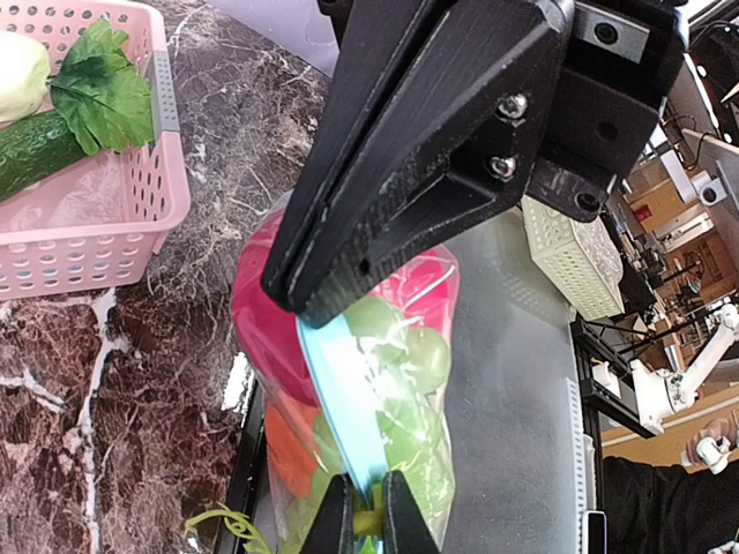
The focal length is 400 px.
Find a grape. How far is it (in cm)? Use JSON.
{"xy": [427, 362], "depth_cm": 10.1}
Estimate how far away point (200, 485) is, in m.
0.199
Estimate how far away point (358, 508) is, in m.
0.083
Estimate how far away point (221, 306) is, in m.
0.262
